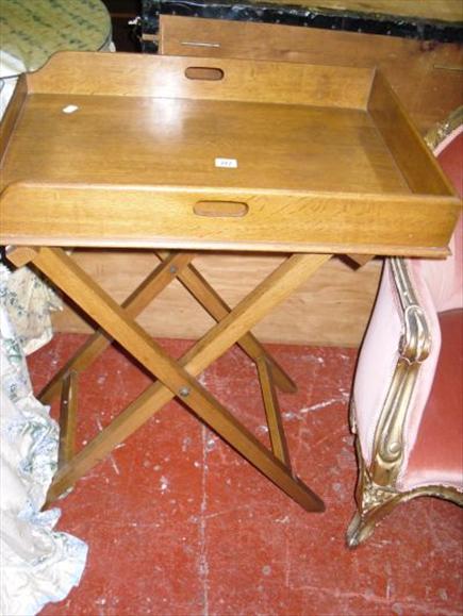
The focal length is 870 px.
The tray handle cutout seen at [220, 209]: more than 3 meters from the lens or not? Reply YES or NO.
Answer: NO
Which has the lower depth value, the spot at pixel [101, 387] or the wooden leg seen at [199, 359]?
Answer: the wooden leg seen at [199, 359]
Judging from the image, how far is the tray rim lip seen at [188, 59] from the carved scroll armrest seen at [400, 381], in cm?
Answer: 74.8 centimeters
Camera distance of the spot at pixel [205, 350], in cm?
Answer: 168.1 centimeters
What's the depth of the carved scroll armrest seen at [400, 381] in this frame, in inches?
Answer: 65.4 inches
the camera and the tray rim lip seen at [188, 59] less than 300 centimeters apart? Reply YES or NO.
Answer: YES
